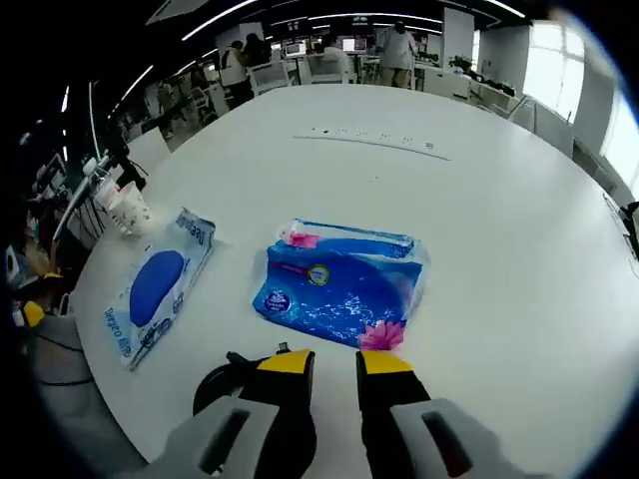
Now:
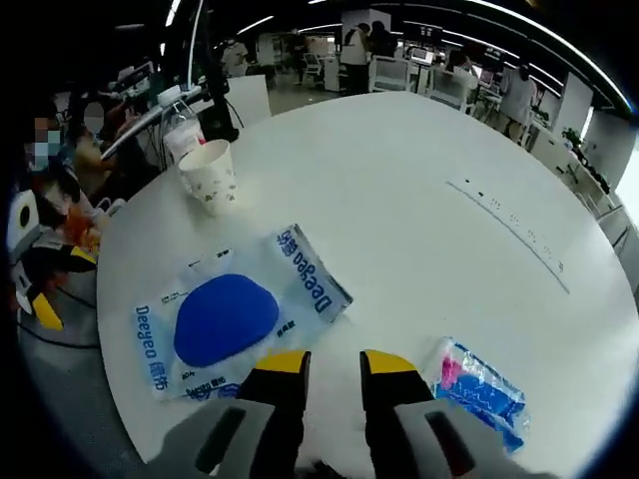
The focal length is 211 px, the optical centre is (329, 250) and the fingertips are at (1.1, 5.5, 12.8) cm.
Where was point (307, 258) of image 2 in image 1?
[190, 220]
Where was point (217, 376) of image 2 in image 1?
[156, 320]
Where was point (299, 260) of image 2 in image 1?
[187, 224]
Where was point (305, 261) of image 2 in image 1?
[190, 222]
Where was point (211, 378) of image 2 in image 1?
[153, 323]
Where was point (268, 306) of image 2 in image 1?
[176, 259]
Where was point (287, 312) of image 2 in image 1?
[186, 256]
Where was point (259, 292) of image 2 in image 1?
[170, 255]
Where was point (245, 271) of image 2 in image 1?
[161, 249]
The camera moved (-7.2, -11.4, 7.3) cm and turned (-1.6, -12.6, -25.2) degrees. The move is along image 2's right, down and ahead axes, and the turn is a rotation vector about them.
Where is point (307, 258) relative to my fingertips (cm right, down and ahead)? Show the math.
Same point in image 1: (190, 220)
Lens distortion: too large to triangulate
Depth by eye ≈ 18.2 cm
Right of the camera = (x − centre x) × depth ÷ focal length = (307 − 329) × 18.2 ÷ 211 = -1.9 cm
Down from the camera = (y − centre y) × depth ÷ focal length = (258 − 250) × 18.2 ÷ 211 = 0.7 cm
From the fingertips = (right, down, depth) − fingertips = (-1.9, 0.7, 18.2) − (1.1, 5.5, 12.8) = (-3.0, -4.8, 5.4) cm
Would closing now pinch that exact spot? no
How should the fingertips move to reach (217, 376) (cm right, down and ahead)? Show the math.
Same point in image 1: (156, 320)
Lens distortion: too large to triangulate
Depth by eye ≈ 13.6 cm
Right of the camera ≈ -9.4 cm
Down from the camera ≈ 10.6 cm
From the fingertips = (right, down, depth) − fingertips = (-9.4, 10.6, 13.6) − (1.1, 5.5, 12.8) = (-10.5, 5.1, 0.8) cm
Would closing now pinch that exact spot? no
